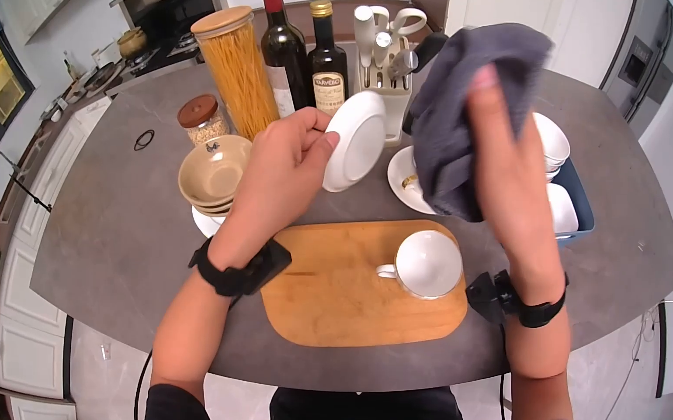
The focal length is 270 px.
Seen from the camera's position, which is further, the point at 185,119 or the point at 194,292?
the point at 185,119

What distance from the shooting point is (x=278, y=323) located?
34.3 centimetres

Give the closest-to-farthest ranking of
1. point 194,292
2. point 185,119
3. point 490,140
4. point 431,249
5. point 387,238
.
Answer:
point 490,140
point 194,292
point 431,249
point 387,238
point 185,119

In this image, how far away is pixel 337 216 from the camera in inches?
17.38

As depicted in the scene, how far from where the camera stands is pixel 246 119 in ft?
1.54

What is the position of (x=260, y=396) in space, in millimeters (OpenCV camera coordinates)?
(-367, 910, 1045)

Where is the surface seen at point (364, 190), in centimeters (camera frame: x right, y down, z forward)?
(4.6, -3.3, 44.4)

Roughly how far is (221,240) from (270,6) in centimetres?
33.5

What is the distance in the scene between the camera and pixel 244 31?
33.0cm

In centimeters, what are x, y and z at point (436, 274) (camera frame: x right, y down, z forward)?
(12.6, 8.1, 31.6)

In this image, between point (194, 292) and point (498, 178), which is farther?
point (194, 292)

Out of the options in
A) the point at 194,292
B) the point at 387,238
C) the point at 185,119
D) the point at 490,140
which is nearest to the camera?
the point at 490,140

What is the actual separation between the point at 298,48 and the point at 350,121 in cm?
20.0

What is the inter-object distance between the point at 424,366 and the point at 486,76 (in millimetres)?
352

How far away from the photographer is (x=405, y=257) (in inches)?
12.84

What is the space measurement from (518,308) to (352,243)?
0.25m

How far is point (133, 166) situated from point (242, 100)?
376mm

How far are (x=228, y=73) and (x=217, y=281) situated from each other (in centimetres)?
33.4

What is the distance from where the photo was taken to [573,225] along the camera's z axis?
0.34 metres

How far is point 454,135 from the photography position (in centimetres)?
15.2

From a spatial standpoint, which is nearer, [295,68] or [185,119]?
[295,68]

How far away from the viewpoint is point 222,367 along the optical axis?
323mm

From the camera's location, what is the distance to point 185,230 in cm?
44.1
